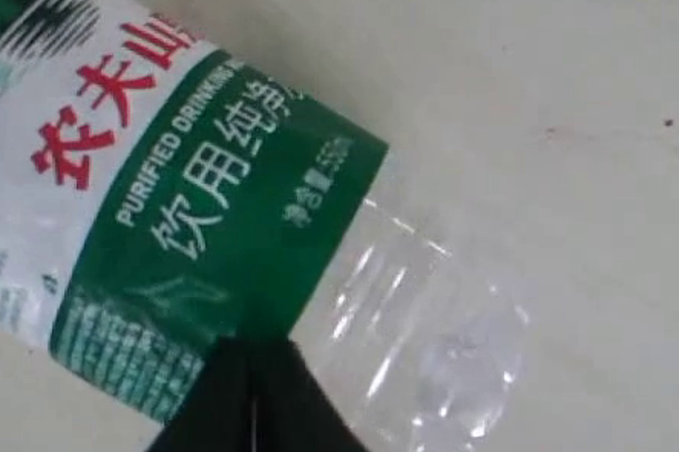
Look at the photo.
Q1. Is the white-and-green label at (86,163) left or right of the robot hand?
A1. left

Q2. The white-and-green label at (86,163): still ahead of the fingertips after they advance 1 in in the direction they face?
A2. no

